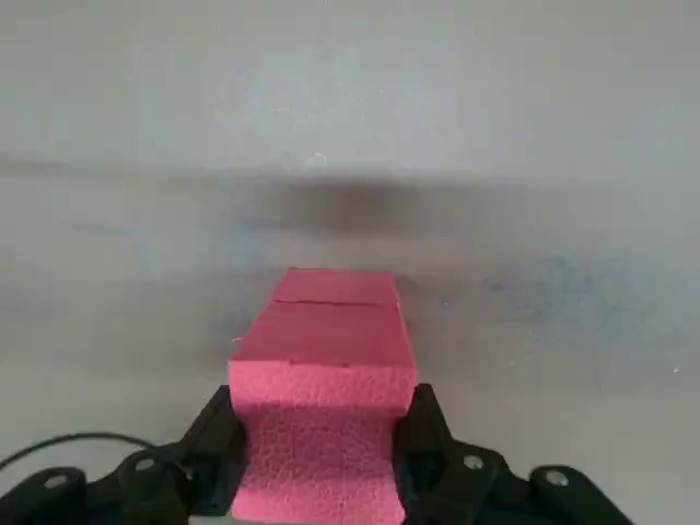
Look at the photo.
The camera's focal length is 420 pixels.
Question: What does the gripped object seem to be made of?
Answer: Foam or a similar spongy material

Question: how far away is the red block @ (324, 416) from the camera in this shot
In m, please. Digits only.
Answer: 0.12

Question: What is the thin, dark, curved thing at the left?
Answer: It looks like a black cable.

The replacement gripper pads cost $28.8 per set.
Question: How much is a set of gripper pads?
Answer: A set of gripper pads costs $28.8.

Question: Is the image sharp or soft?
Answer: Soft and slightly blurry

